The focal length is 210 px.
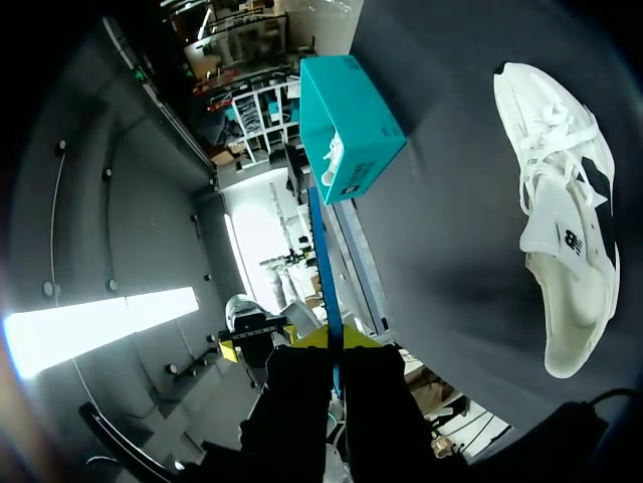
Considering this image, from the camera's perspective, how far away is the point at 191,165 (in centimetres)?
336.8

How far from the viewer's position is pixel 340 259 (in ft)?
5.367

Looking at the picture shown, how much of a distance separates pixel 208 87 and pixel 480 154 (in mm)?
3400

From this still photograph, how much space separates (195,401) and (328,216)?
2734 mm

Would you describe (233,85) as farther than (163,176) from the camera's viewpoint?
No

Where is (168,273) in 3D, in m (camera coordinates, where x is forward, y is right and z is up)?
(2.673, -2.827, -0.428)

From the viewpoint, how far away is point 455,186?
0.296 m

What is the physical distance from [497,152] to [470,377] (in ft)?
1.603

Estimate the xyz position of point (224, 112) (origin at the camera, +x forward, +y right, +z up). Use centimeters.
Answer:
(245.1, -176.7, 211.2)

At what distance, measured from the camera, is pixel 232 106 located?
242.1cm

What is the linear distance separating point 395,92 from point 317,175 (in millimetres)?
425

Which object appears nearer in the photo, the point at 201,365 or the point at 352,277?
the point at 352,277

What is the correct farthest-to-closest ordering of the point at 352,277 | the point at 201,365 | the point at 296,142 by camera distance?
the point at 296,142 → the point at 201,365 → the point at 352,277

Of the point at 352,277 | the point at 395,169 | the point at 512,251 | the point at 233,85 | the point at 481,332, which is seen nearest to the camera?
the point at 512,251

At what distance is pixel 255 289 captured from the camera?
4511 millimetres

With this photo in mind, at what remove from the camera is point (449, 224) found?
34.4cm

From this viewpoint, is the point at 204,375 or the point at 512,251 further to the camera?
the point at 204,375

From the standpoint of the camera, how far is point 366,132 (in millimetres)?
351

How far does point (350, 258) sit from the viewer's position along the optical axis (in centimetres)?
131.7

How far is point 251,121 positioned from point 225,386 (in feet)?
15.880

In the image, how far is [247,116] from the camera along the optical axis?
9.357ft

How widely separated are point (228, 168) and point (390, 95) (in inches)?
207.90

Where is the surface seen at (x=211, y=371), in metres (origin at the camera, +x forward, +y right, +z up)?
(2.350, -1.896, -1.865)
